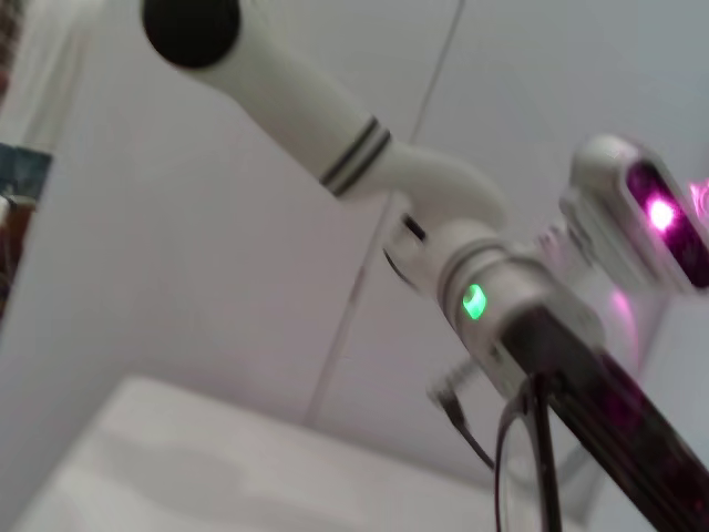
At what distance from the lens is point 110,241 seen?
2.559 feet

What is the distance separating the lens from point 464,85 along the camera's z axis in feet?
2.50

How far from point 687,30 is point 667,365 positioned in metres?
0.39

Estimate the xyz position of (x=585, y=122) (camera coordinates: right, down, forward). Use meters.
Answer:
(0.258, -0.168, 0.782)

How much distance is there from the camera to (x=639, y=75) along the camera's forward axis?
783 millimetres

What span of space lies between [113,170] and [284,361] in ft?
0.98

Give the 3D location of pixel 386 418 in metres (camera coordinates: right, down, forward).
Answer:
(0.030, 0.187, 0.833)

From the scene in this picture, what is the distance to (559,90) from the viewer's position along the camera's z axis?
77.4cm

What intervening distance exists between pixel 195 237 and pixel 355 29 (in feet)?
0.98

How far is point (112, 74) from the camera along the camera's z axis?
0.76m

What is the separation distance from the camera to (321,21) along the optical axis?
0.74 m

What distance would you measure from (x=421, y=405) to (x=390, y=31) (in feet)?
1.45

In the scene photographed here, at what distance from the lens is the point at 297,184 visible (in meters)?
0.79

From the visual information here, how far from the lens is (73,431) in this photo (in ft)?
2.64

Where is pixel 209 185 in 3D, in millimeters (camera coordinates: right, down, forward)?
(-176, -95, 779)

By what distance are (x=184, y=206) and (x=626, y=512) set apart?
60.0cm

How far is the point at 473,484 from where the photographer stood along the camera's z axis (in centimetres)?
86.0

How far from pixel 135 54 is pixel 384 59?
278 millimetres
